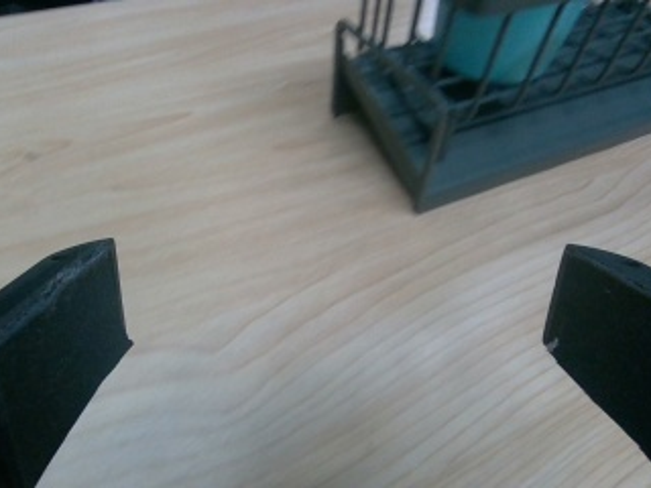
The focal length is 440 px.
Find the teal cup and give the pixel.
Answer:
(513,35)

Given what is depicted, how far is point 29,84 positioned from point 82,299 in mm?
290

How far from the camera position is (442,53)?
20.8cm

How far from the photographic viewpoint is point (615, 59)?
0.875 ft

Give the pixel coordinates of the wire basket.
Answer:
(513, 131)

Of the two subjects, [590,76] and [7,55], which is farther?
[7,55]

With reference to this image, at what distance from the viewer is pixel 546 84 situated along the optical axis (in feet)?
0.82

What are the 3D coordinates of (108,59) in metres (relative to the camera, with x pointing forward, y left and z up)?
(0.308, 0.157, 0.134)

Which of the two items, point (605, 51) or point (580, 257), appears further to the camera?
point (605, 51)

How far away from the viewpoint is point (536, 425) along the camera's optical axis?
0.530 feet

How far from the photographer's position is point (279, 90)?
0.960 feet

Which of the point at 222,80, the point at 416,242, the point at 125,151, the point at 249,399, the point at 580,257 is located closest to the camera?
the point at 580,257

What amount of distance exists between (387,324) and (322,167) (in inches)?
3.95

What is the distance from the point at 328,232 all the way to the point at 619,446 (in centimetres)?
13.7

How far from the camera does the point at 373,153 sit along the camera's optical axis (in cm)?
25.5

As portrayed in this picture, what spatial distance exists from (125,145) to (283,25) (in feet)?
0.60

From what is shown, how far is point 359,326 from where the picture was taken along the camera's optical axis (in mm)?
182

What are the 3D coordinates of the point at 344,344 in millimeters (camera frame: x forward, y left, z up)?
(176, -7, -40)

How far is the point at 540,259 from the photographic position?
212mm
